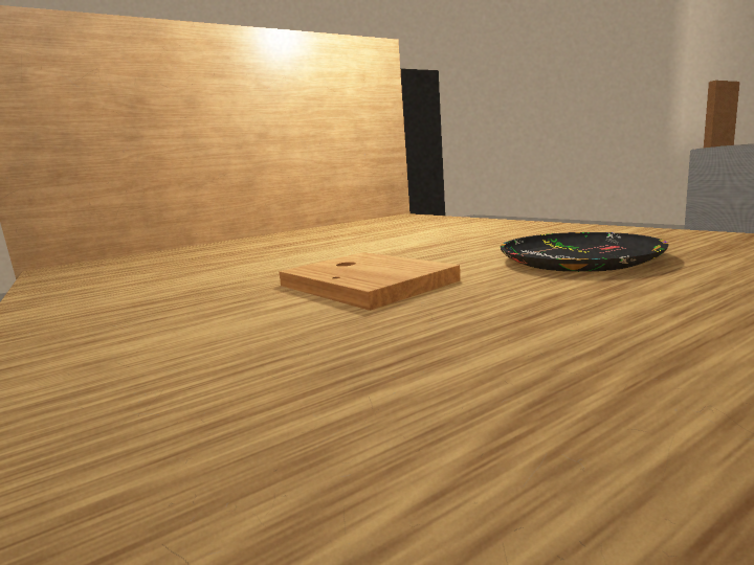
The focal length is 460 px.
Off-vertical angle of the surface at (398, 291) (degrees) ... 0°
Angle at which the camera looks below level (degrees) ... 14°
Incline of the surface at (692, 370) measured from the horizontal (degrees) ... 0°
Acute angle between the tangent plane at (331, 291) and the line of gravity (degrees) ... 0°
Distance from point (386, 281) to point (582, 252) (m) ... 0.270 meters
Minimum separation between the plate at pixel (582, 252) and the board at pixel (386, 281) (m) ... 0.072 meters
